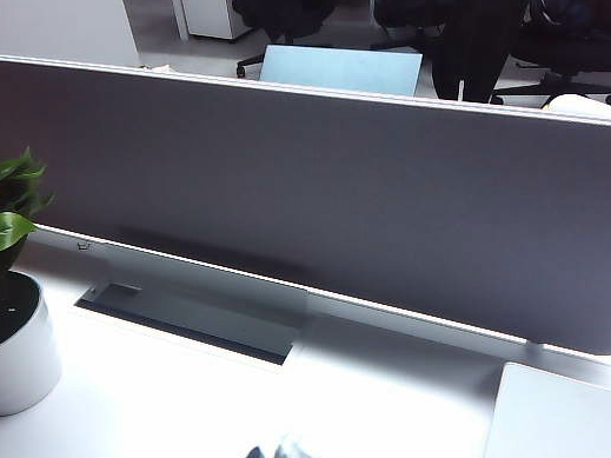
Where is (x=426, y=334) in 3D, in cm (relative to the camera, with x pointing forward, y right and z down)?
(77.1, 17.6, 15.4)

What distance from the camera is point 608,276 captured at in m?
0.610

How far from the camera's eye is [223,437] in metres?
0.665

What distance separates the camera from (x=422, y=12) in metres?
2.893

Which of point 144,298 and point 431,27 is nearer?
point 144,298

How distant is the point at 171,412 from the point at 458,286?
0.413m

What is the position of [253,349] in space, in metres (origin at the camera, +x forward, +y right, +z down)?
(0.773, -0.075, 0.174)

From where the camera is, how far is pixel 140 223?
0.900m

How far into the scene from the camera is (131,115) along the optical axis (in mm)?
763

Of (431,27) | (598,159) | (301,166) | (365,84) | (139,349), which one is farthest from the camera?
(431,27)

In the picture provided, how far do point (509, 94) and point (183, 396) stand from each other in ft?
7.992

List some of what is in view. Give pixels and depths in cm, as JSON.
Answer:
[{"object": "flat grey panel", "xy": [589, 455], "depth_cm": 45.9}]

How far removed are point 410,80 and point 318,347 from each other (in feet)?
1.969

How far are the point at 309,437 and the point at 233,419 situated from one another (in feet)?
0.331

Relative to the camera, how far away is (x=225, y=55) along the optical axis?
3.424 metres

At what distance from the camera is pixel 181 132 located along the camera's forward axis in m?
0.744

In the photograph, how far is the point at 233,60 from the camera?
10.933ft
